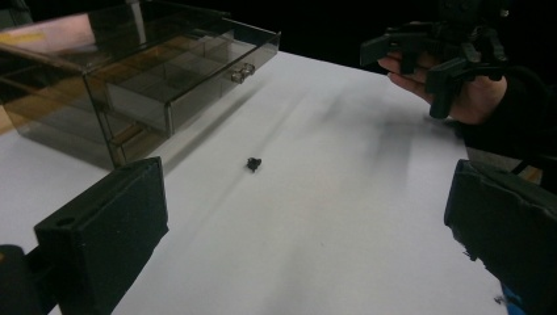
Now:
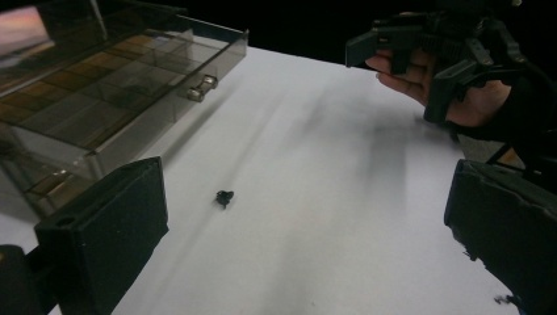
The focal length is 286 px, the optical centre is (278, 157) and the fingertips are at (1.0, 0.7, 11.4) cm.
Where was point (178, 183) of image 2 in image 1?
[215, 151]
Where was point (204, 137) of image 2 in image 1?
[238, 119]
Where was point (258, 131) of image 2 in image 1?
[283, 118]
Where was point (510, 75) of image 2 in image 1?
[494, 71]
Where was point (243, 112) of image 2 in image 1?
[271, 102]
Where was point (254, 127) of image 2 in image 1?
[280, 115]
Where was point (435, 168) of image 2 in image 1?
[437, 157]
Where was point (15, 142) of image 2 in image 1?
[106, 101]
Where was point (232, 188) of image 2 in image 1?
[260, 157]
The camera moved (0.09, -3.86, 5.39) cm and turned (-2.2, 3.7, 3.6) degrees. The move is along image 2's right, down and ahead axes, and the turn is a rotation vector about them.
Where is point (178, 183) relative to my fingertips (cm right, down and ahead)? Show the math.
Match in image 1: (215, 151)
Lens distortion: small
Without the rotation = (215, 151) rotated by (2.2, -3.7, -3.6) degrees = (195, 144)
Parallax in y = 144 - 183 = -39 px
Pixels from centre = 144 - 157 = -13 px
Depth = (focal length · move down - pixels from centre · move ahead) / parallax = (286 · (-3.86) - (-13) · 5.39) / (-39) = (-1103.96 - (-70.07)) / (-39) = -1033.89 / (-39) = 26.5 cm
Right of the camera = (x - centre x) · depth / focal length = (178 - 278) · 26.5 / 286 = -9.3 cm
Down from the camera = (y - centre y) · depth / focal length = (183 - 157) · 26.5 / 286 = 2.4 cm
Offset = (right, down, depth) - fingertips = (-9.3, 2.4, 26.5) - (1.0, 0.7, 11.4) = (-10.3, 1.7, 15.1) cm
Between the fingers? no
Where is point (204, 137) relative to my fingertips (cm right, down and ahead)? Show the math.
Match in image 1: (238, 119)
Lens distortion: small
Without the rotation = (238, 119) rotated by (2.2, -3.7, -3.6) degrees = (216, 110)
Parallax in y = 110 - 137 = -27 px
Pixels from centre = 110 - 157 = -47 px
Depth = (focal length · move down - pixels from centre · move ahead) / parallax = (286 · (-3.86) - (-47) · 5.39) / (-27) = (-1103.96 - (-253.33)) / (-27) = -850.63 / (-27) = 31.5 cm
Right of the camera = (x - centre x) · depth / focal length = (204 - 278) · 31.5 / 286 = -8.2 cm
Down from the camera = (y - centre y) · depth / focal length = (137 - 157) · 31.5 / 286 = -2.2 cm
Offset = (right, down, depth) - fingertips = (-8.2, -2.2, 31.5) - (1.0, 0.7, 11.4) = (-9.2, -2.9, 20.1) cm
Between the fingers? no
